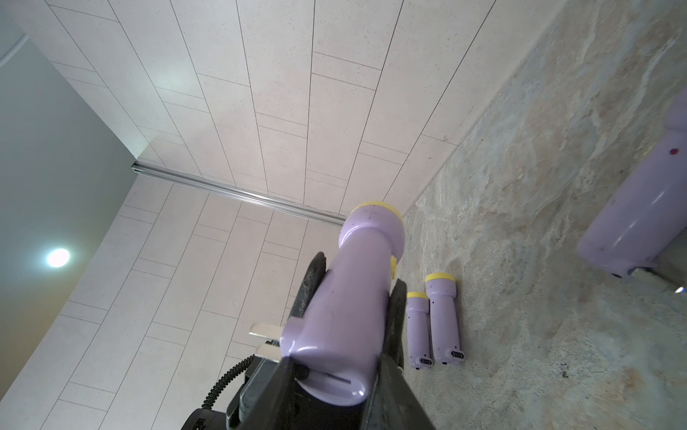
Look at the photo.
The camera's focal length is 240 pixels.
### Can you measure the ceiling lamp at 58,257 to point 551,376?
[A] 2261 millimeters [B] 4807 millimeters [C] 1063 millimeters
[C] 1063 millimeters

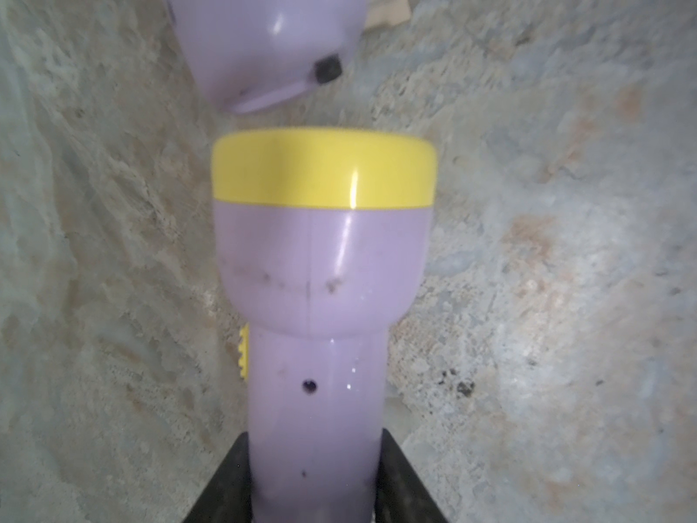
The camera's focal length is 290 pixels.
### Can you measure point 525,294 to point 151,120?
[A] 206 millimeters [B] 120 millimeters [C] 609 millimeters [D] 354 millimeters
[B] 120 millimeters

